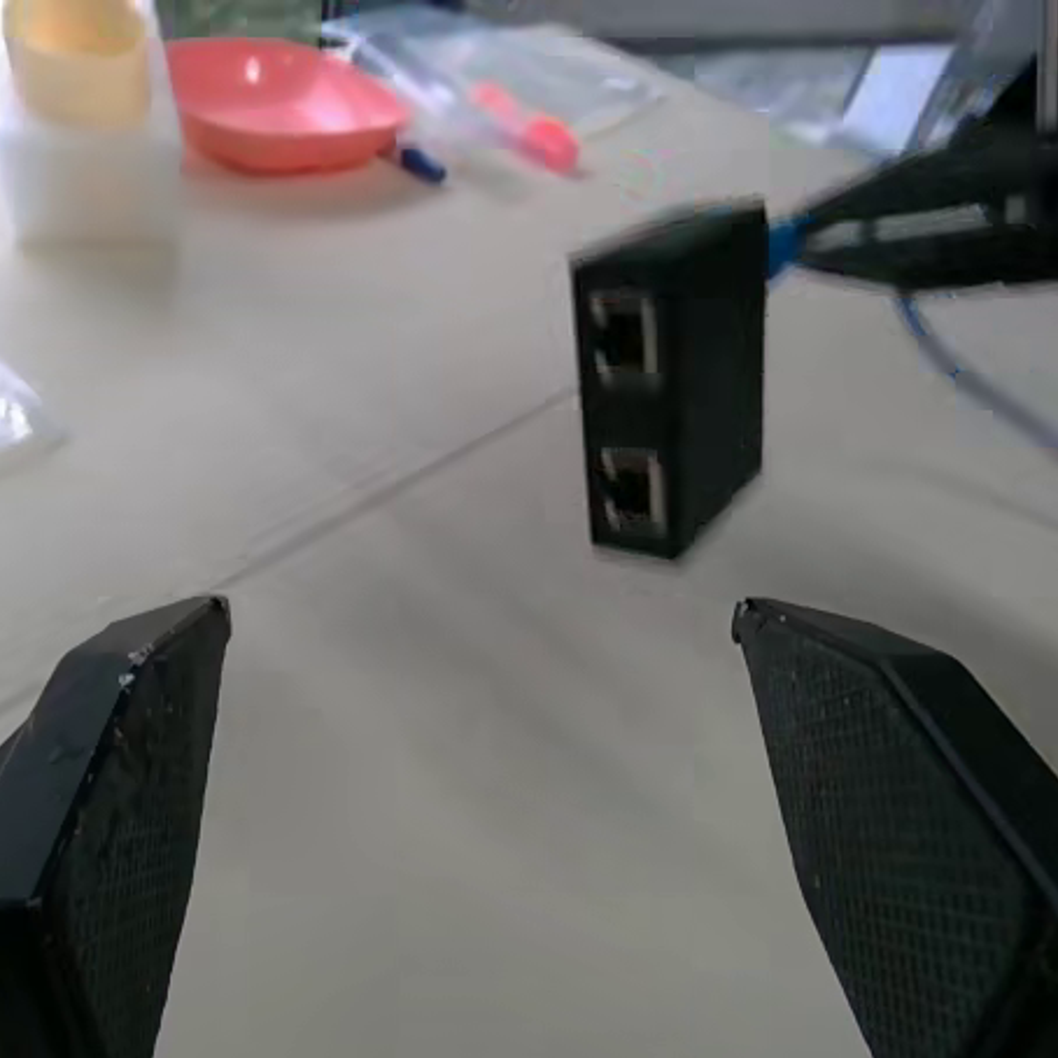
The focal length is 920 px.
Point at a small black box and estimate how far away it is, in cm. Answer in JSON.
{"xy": [667, 297], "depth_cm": 13.2}
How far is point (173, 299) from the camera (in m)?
0.387
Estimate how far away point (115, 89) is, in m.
0.369
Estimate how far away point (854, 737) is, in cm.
7.7
